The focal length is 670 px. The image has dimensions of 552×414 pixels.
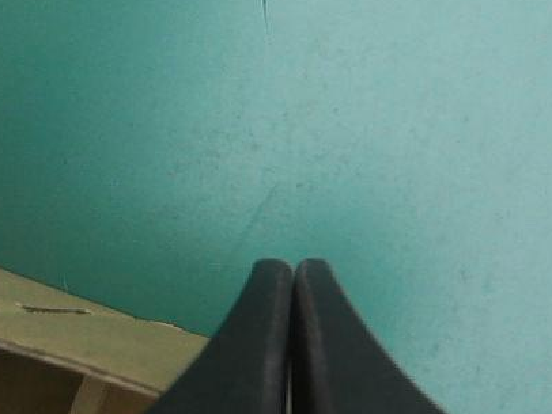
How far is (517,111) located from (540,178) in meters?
0.030

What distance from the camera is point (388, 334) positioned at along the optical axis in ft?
0.963

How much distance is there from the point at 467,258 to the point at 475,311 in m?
0.022

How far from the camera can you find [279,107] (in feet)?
0.983

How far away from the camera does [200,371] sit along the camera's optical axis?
8.5 centimetres

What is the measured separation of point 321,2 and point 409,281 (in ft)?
0.430

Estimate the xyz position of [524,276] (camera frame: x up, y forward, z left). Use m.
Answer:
(-0.029, 0.289, -0.105)

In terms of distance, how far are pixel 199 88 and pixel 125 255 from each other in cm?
8.2

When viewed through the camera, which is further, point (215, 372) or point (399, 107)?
point (399, 107)

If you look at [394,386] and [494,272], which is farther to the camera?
[494,272]

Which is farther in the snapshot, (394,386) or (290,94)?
(290,94)

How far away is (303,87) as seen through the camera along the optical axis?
29.9cm

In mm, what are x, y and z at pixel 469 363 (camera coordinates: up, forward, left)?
(-65, 290, -81)

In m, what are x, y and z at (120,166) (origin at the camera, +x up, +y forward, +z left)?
(0.019, 0.305, 0.070)

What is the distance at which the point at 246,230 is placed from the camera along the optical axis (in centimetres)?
30.0

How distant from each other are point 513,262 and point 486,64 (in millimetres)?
87

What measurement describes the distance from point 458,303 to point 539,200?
56 mm

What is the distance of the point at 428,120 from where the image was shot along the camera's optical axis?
0.294 meters

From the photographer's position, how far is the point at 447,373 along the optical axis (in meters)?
0.291

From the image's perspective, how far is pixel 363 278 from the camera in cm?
29.5

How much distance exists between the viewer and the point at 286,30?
11.83 inches
